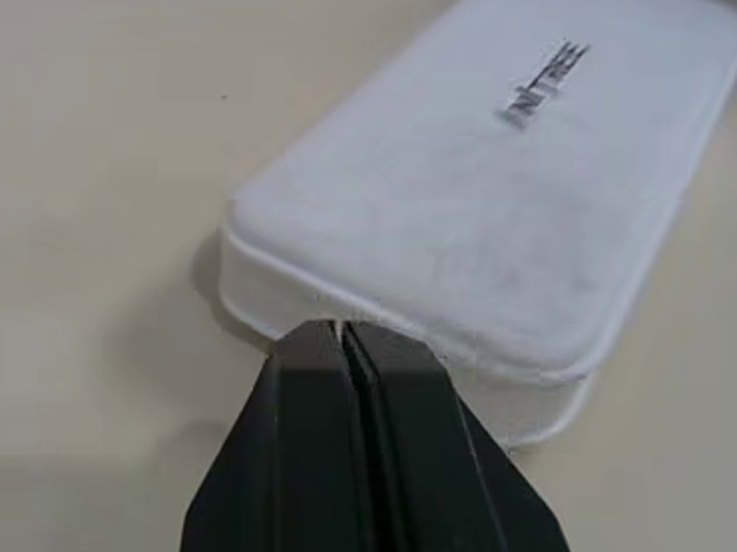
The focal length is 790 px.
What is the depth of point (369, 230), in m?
0.136
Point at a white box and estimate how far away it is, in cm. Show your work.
Pixel: (481, 206)
Endpoints: (346, 102), (658, 244)
Size in pixels = √((658 - 346)² + (244 - 102)²) = 343 px
Real size ≈ 6.8 cm
Depth = focal length · real size / size in pixels = 790 · 6.8 / 343 = 15.7 cm
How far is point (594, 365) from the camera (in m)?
0.122
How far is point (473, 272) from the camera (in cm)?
13.0
